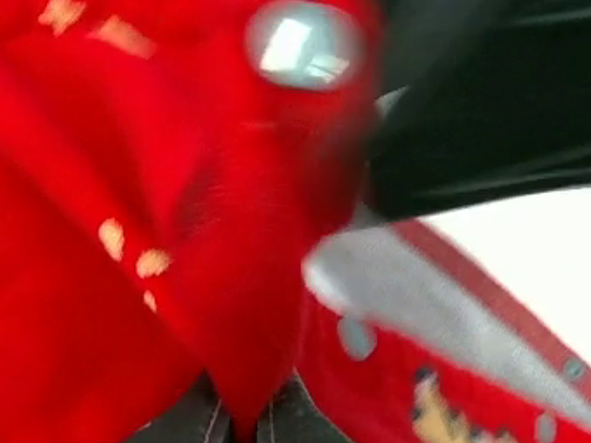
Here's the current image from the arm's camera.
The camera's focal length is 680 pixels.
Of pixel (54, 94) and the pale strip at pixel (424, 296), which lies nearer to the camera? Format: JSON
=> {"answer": "pixel (54, 94)"}
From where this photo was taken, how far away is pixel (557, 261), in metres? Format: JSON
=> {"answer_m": 0.371}
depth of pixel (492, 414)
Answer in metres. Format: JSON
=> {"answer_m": 0.263}
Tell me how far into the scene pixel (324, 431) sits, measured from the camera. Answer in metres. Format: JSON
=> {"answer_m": 0.094}
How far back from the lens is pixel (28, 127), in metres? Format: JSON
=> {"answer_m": 0.168}
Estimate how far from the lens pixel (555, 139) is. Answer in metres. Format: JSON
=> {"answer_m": 0.098}
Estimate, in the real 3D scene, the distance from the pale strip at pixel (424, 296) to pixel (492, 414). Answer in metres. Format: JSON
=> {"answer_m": 0.100}
